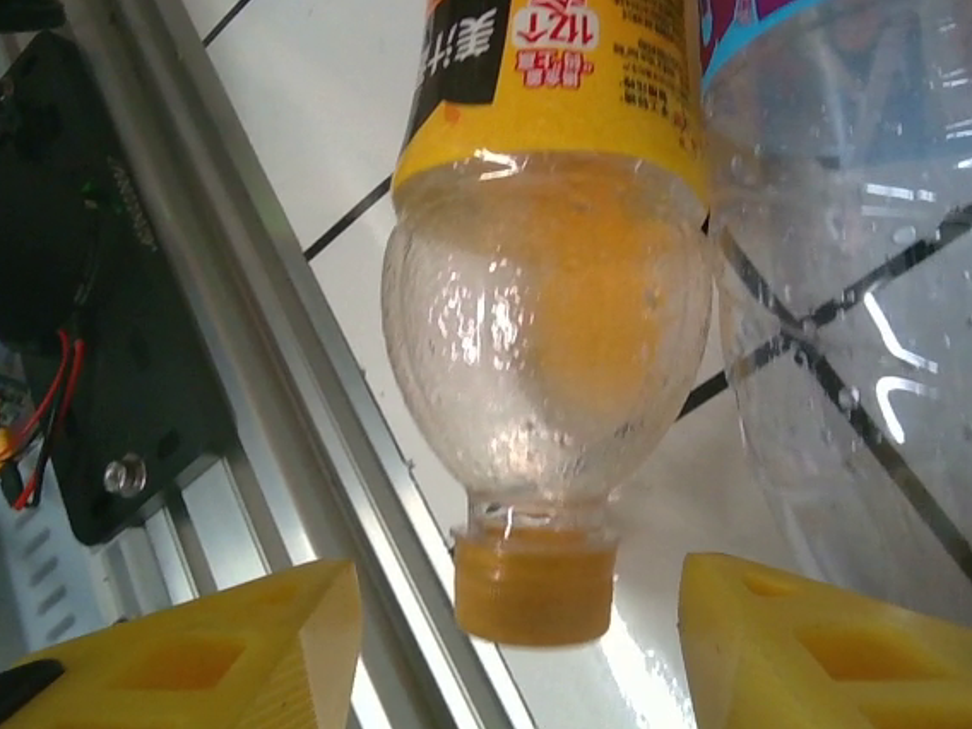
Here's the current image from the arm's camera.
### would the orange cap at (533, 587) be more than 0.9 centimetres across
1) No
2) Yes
2

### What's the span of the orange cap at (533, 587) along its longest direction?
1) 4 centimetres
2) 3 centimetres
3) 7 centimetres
2

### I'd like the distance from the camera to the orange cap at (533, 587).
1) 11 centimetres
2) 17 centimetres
1

